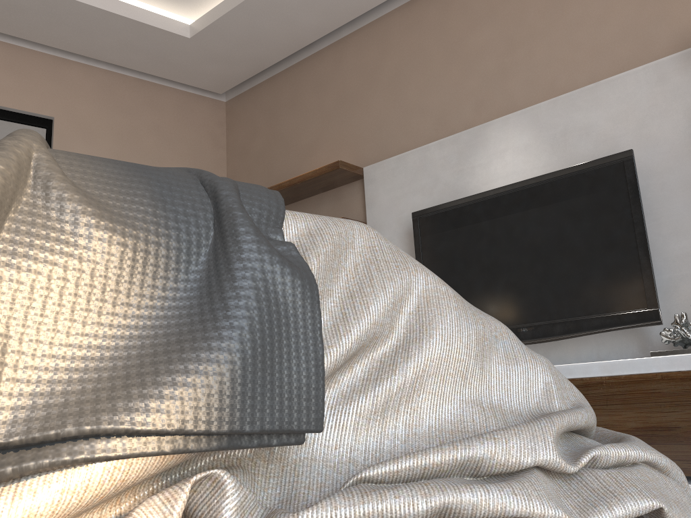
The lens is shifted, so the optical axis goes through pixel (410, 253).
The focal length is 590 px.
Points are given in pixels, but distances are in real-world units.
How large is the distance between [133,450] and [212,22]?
3560mm

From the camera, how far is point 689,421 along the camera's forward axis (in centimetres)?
185

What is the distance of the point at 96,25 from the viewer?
341 cm

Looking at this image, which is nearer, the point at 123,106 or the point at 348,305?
the point at 348,305

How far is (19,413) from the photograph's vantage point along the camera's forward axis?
346 mm

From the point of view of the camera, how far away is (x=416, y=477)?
1.58 ft

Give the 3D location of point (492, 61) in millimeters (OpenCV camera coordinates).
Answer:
(414, -971, 3009)

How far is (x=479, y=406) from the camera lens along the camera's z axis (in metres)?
0.59

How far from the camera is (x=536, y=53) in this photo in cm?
286

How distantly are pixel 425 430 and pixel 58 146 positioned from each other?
3.77m

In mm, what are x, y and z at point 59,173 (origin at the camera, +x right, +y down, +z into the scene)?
(-256, -58, 434)

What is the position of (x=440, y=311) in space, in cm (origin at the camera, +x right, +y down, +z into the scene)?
(3, 6, 62)

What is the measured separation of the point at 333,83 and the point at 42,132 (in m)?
1.77

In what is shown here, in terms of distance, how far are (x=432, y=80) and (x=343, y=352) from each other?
2.90 m

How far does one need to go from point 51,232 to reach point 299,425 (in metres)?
0.22

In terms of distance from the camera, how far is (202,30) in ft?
11.6

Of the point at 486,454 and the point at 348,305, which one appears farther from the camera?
the point at 348,305

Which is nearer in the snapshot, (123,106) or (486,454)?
(486,454)

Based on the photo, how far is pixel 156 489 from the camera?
431 millimetres

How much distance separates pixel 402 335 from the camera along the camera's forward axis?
0.59 metres

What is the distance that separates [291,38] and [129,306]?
11.7 feet

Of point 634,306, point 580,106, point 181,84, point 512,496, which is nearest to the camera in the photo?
point 512,496

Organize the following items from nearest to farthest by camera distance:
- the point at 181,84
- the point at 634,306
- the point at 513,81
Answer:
the point at 634,306 → the point at 513,81 → the point at 181,84
